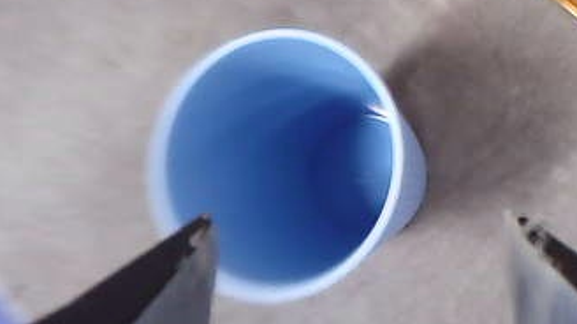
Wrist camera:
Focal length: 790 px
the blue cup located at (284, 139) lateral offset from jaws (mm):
left 36
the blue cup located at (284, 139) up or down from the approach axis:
down
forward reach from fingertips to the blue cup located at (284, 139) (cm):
18
